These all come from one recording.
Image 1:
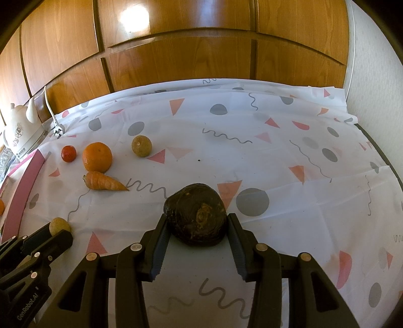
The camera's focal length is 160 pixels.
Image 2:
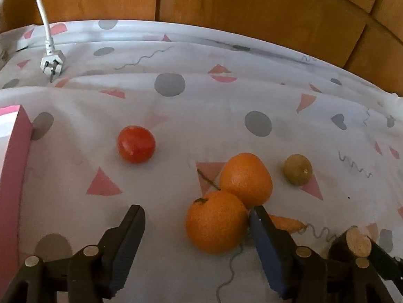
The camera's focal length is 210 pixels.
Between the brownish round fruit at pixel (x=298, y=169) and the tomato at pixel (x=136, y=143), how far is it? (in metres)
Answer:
around 0.132 metres
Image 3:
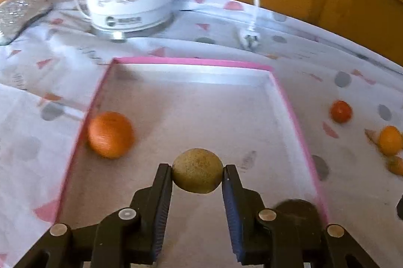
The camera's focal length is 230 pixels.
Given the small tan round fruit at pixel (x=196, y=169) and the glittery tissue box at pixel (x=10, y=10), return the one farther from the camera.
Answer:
the glittery tissue box
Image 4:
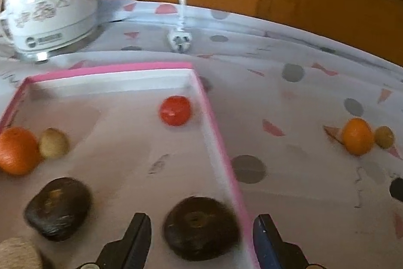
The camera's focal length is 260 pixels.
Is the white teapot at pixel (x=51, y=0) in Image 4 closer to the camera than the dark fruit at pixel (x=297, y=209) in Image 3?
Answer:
no
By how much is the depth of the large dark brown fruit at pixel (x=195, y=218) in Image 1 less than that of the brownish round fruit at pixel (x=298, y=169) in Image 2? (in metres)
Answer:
0.065 metres
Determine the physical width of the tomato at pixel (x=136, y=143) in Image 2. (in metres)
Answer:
around 0.029 metres
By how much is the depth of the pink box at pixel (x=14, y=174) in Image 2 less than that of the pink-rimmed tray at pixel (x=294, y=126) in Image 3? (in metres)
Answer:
0.082 metres
